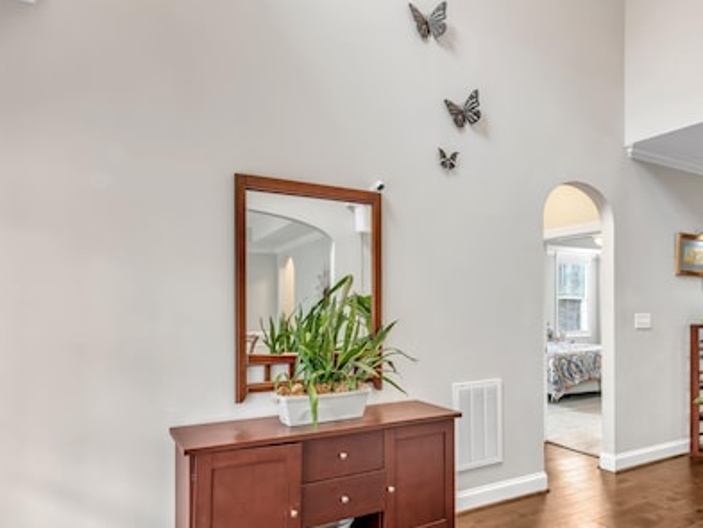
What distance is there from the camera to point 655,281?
415 centimetres

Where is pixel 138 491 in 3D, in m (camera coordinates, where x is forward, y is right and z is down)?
(2.44, -0.95, 1.03)

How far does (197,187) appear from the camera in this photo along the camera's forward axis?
2643 millimetres

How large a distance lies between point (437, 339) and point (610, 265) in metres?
1.73

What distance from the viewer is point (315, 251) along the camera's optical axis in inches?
113

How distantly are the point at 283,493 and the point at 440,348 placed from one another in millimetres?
1359

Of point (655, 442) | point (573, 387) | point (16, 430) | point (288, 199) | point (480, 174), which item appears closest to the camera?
point (16, 430)

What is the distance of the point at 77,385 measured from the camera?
7.78 ft

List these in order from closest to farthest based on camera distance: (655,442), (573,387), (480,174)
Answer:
1. (480,174)
2. (655,442)
3. (573,387)

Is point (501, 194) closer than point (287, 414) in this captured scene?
No

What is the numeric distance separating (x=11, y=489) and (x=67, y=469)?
194 mm

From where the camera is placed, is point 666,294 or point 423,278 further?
point 666,294

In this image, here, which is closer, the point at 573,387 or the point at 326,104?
the point at 326,104

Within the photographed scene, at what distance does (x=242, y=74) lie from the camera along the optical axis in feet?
9.13

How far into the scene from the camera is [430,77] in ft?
10.8

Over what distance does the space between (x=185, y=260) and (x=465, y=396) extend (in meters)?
1.85

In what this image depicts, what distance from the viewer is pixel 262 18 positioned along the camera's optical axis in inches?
112

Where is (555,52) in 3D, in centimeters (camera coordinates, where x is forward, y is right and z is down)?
(376, 148, -151)

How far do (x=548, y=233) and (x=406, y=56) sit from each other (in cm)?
398

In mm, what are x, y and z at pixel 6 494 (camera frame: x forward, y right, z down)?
(2235, -1376, 935)

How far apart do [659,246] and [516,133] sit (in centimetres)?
174

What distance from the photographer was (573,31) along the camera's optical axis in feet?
12.6

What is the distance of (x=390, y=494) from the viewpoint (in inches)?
98.3
